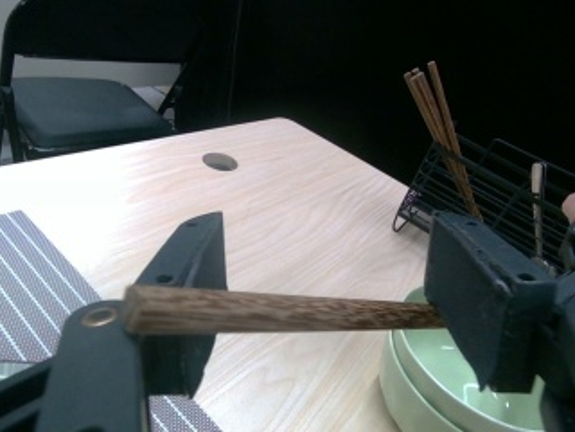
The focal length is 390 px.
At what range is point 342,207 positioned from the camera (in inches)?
20.98

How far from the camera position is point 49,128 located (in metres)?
0.916

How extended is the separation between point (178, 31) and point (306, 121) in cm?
57.7

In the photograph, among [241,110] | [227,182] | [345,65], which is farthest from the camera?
[241,110]

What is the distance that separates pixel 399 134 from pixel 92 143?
85.0 centimetres

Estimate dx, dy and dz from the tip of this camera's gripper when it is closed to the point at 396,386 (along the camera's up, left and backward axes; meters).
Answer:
(-0.107, -0.063, -0.147)

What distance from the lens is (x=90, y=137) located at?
0.954 metres

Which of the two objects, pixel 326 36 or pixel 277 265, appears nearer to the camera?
pixel 277 265

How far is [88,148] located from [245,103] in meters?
0.775

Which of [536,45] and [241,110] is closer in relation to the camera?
[536,45]

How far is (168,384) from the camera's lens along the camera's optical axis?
6.9 cm

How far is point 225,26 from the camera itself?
1475 mm

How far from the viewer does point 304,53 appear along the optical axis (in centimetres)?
133.2

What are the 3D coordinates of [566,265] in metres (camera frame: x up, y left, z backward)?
(-0.026, -0.149, -0.205)

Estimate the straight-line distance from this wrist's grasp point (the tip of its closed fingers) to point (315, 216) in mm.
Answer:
384

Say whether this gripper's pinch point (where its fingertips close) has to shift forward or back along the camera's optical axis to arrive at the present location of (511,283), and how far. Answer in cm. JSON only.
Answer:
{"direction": "back", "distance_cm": 4.5}

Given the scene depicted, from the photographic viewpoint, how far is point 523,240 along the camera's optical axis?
505 mm

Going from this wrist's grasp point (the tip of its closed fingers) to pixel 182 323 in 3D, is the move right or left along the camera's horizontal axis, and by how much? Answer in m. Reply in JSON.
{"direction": "left", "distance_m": 0.027}

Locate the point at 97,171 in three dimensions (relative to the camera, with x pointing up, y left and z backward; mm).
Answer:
(50, 216, -444)

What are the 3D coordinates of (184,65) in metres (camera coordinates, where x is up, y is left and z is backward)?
(0.416, 0.286, -1.078)

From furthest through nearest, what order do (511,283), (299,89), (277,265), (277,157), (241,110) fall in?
1. (241,110)
2. (299,89)
3. (277,157)
4. (277,265)
5. (511,283)

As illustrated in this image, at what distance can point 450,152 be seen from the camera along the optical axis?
0.436 meters

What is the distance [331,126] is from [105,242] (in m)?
1.087

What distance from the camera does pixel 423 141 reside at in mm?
1131

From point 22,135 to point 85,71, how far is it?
0.648 m

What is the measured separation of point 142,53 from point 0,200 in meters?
0.705

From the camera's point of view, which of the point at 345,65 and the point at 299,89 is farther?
the point at 299,89
